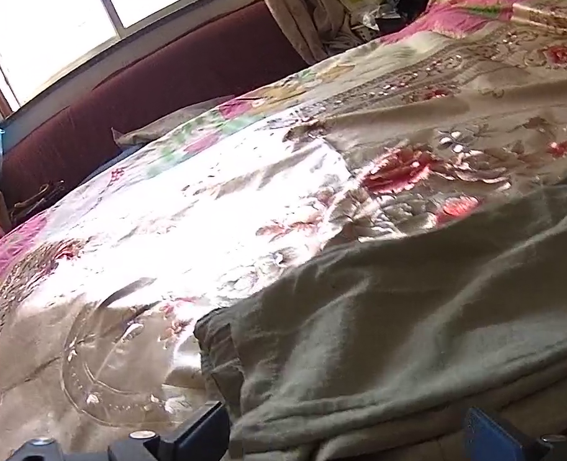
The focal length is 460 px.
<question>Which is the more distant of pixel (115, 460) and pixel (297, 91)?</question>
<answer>pixel (297, 91)</answer>
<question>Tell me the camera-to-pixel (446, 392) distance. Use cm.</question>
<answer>18.5 cm</answer>
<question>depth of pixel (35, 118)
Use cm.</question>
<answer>217.9 cm</answer>
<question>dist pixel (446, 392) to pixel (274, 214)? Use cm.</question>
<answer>37.9 cm</answer>
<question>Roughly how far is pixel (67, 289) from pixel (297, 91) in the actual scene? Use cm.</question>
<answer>72.1 cm</answer>
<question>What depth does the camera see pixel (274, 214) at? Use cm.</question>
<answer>54.4 cm</answer>
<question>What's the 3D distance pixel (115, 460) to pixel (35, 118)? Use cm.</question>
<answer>255.6 cm</answer>
